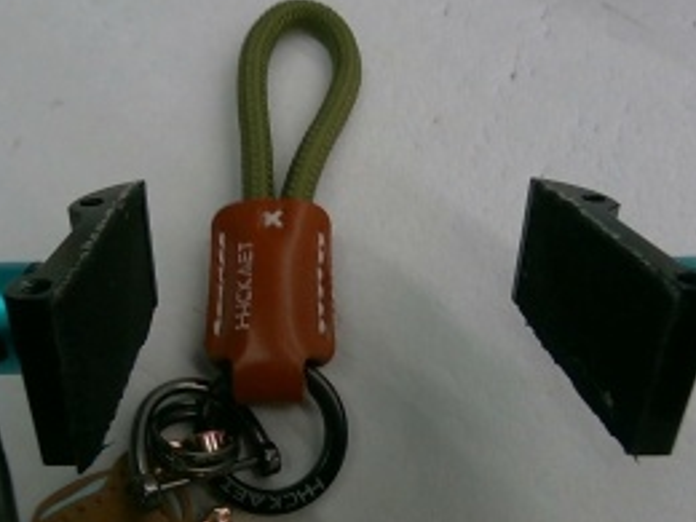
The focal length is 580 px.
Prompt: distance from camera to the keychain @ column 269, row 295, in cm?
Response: 10.8 cm

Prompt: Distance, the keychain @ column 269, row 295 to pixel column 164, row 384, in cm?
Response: 2.6 cm

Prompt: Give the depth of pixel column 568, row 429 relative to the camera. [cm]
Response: 11.7 cm

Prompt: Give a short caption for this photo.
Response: Green cord and brown leather keychain between gripper jaws

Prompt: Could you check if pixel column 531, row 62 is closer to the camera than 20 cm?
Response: yes

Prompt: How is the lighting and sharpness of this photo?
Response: The lighting is dim and somewhat uneven, and the image is a little soft and grainy.

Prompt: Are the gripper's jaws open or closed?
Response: Open

